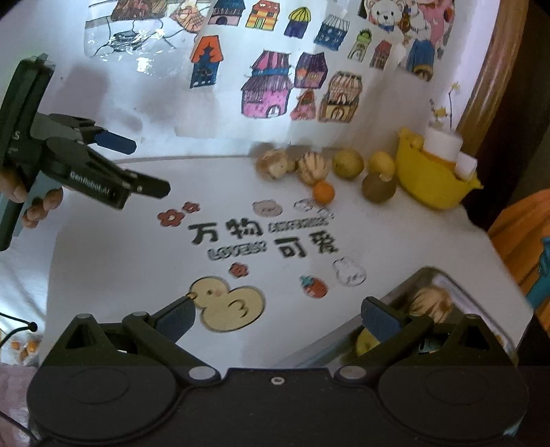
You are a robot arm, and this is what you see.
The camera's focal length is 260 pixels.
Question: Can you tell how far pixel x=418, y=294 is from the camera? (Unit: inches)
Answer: 9.9 inches

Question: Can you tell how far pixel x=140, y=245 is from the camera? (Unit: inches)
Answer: 9.7 inches

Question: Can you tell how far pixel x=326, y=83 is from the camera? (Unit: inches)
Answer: 14.4 inches

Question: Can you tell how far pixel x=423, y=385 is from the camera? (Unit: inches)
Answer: 1.7 inches

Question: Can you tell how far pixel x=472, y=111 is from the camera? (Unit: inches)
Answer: 16.3 inches

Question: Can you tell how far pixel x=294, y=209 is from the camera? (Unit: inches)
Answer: 13.8 inches

